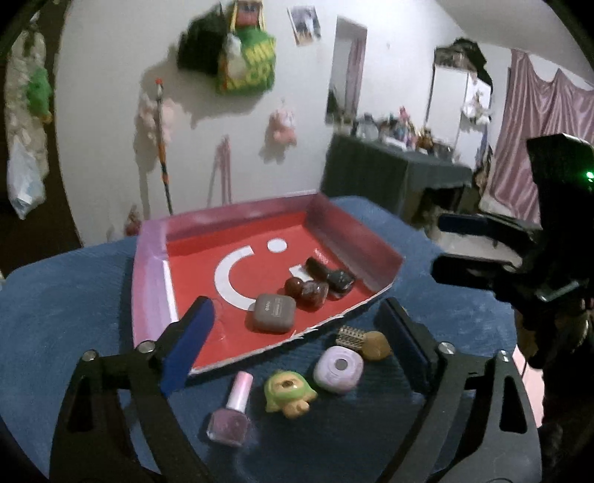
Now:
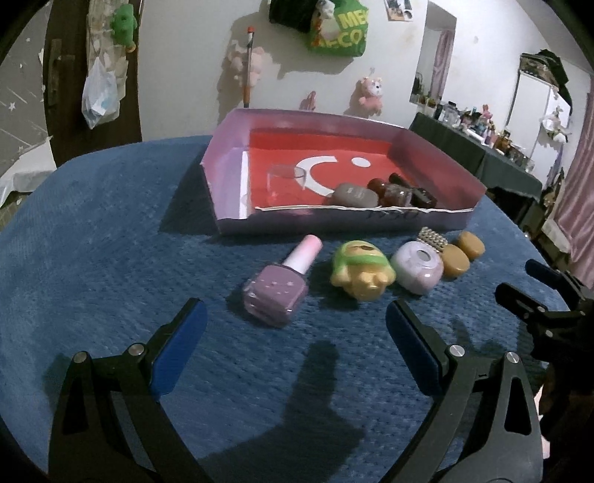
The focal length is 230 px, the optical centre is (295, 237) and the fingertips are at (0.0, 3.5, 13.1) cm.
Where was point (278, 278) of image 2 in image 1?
[228, 420]
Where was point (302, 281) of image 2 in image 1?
[245, 418]
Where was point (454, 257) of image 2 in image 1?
[375, 345]
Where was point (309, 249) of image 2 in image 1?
[243, 387]
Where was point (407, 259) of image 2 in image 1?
[326, 373]
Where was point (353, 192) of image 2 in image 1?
[270, 308]
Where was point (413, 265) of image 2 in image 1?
[332, 378]
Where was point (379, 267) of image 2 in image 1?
[300, 398]
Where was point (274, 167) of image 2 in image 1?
[195, 278]
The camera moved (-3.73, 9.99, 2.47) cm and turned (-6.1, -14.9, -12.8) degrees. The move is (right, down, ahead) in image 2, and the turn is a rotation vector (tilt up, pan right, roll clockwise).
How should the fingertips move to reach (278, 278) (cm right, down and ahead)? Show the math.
Same point in image 1: (228, 420)
Lens distortion: too large to triangulate
Depth by eye ≈ 14.5 cm
Right of the camera = (x − centre x) × depth / focal length = (278 − 295) × 14.5 / 230 = -1.1 cm
Down from the camera = (y − centre y) × depth / focal length = (278 − 237) × 14.5 / 230 = 2.6 cm
From the fingertips = (right, down, depth) − fingertips = (-1.1, 2.6, 14.5) − (0.0, 3.5, 13.1) = (-1.1, -0.9, 1.4) cm
Between the fingers? no
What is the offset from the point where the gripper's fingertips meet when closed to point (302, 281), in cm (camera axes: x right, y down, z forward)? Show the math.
Same point in image 1: (245, 418)
Lens distortion: too large to triangulate
Depth by eye ≈ 14.5 cm
Right of the camera = (x − centre x) × depth / focal length = (302 − 295) × 14.5 / 230 = 0.4 cm
Down from the camera = (y − centre y) × depth / focal length = (281 − 237) × 14.5 / 230 = 2.8 cm
From the fingertips = (right, down, depth) − fingertips = (0.4, 2.8, 14.5) − (0.0, 3.5, 13.1) = (0.4, -0.7, 1.4) cm
Between the fingers? no
